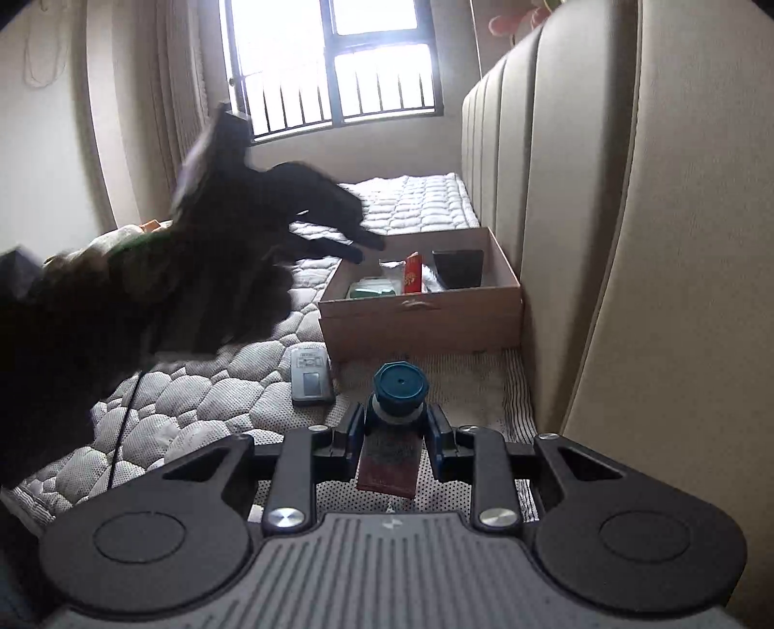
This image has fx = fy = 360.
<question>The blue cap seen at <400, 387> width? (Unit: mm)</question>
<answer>Around 18 millimeters, I'd say.</answer>
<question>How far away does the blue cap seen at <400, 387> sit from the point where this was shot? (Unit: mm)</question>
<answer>119 millimeters from the camera.</answer>
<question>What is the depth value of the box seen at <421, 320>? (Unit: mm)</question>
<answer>Around 348 millimeters.</answer>
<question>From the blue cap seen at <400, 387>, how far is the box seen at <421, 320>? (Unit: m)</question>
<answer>The distance is about 0.232 meters.</answer>
